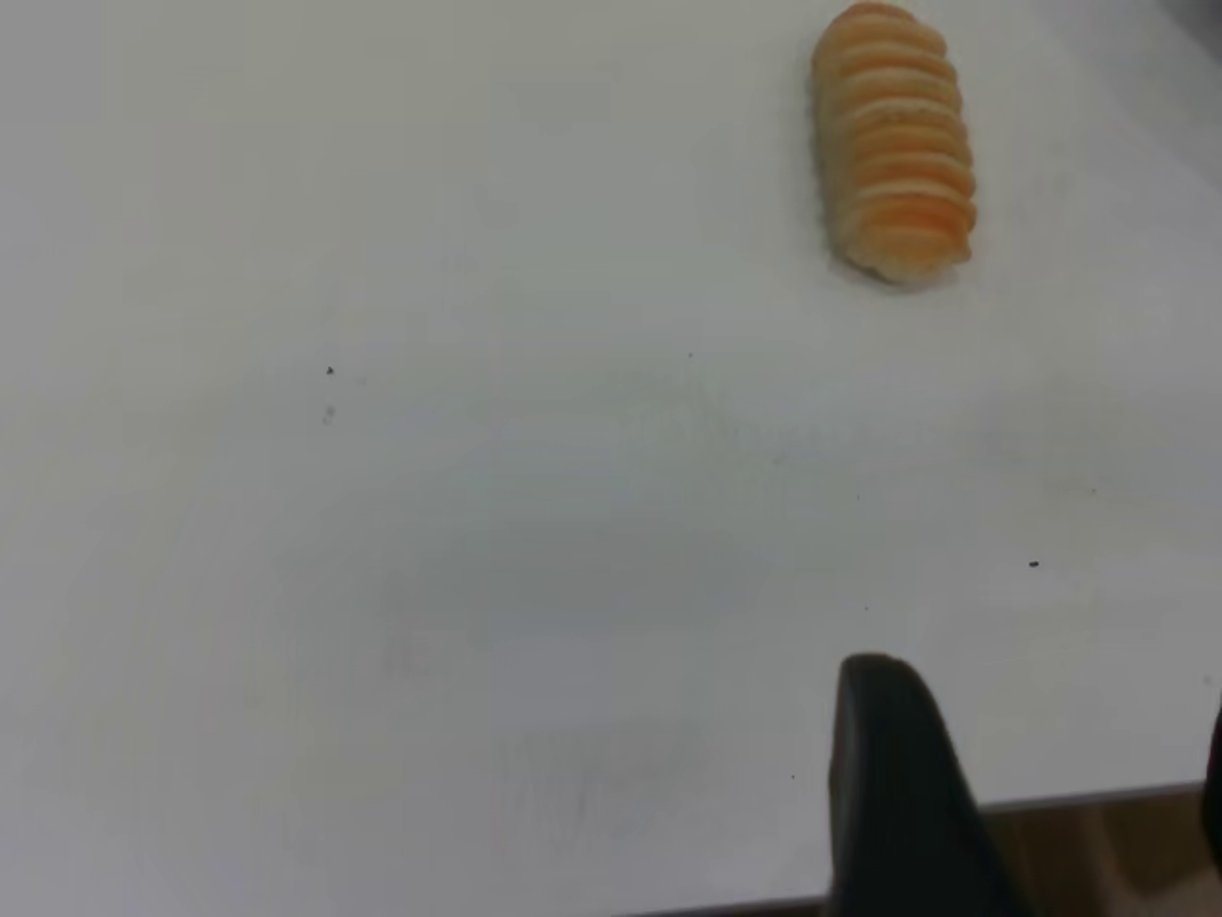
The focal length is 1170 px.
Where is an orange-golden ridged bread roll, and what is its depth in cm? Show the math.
Position in the image: (892, 134)
Edge pixels: (819, 149), (965, 134)
Span in pixels = √((965 - 819)² + (149 - 134)²) = 147 px
True span ≈ 6.3 cm
Depth = focal length · true span / span in pixels = 1170 · 6.3 / 147 = 50.1 cm
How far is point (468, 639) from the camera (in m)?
0.44
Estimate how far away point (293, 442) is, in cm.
48.2
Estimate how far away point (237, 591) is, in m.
0.45
